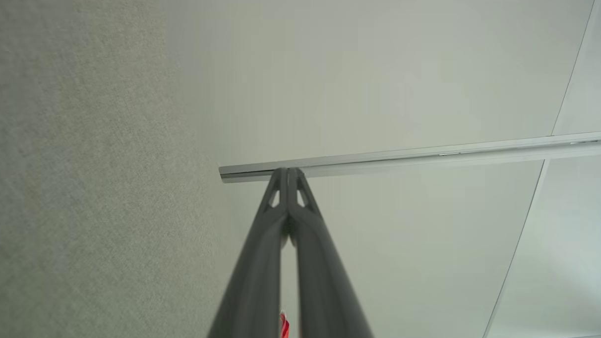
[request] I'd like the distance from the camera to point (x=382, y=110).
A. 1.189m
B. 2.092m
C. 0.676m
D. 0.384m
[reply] C
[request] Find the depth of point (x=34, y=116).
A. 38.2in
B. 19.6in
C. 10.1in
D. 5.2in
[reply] D
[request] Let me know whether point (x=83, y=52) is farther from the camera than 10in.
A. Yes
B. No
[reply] B
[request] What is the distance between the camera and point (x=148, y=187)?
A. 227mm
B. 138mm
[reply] A
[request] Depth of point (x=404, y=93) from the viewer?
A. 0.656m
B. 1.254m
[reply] A
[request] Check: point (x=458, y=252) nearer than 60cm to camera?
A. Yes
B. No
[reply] B
